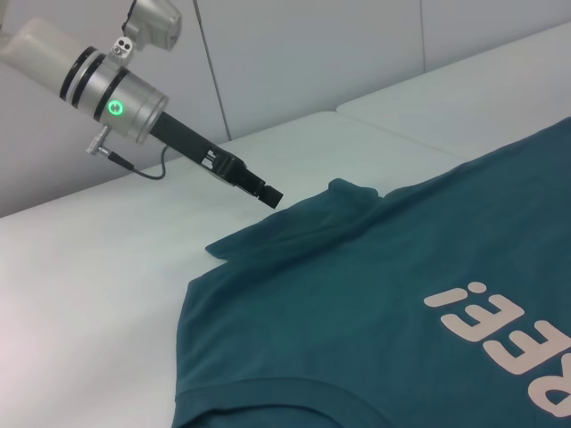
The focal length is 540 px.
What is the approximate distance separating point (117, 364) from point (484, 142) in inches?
19.44

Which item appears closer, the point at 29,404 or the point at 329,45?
the point at 29,404

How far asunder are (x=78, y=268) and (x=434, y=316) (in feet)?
1.259

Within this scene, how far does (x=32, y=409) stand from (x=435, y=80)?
0.778 m

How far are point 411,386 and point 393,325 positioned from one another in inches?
2.41

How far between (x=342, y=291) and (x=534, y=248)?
0.167 m

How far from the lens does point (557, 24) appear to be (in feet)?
3.544

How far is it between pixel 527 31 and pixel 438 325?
86.4 centimetres

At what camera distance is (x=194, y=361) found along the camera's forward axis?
0.418 metres

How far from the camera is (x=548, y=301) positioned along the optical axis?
0.401m

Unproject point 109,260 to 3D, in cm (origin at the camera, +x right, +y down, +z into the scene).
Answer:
(-19.8, 4.9, 59.3)

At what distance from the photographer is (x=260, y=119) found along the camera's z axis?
90.0cm

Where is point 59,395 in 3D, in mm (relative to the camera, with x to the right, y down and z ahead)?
(-177, 138, 417)

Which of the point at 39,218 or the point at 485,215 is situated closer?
the point at 485,215

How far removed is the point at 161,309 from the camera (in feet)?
1.612

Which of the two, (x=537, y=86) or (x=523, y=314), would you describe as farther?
(x=537, y=86)

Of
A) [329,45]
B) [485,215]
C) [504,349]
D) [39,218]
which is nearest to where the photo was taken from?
[504,349]

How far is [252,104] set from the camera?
0.884 metres

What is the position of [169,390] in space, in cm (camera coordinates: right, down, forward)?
(-9.0, 12.9, 40.1)

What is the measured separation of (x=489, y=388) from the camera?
34.2cm

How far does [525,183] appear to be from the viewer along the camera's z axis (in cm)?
56.3

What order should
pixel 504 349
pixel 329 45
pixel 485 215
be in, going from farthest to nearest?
pixel 329 45 → pixel 485 215 → pixel 504 349

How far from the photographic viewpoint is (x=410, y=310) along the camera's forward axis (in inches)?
16.56
